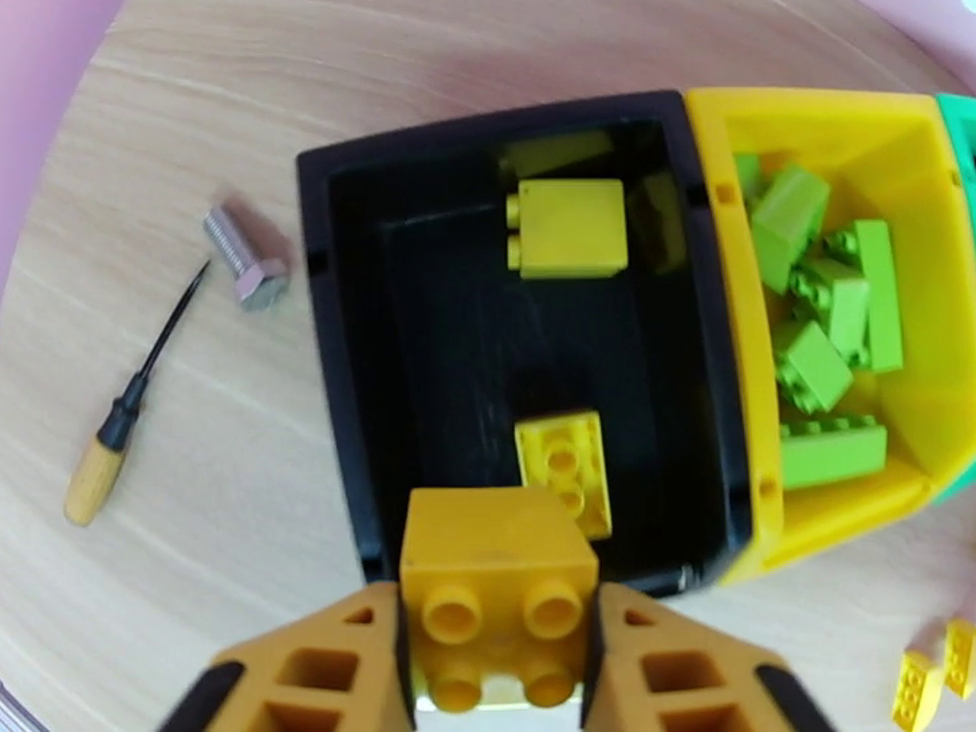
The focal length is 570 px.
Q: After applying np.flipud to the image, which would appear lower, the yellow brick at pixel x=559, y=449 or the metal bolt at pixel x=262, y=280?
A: the metal bolt
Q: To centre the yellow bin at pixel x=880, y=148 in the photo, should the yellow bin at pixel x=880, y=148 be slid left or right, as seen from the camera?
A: left
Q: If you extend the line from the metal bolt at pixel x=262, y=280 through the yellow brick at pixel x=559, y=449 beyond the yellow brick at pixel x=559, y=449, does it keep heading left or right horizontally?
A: right
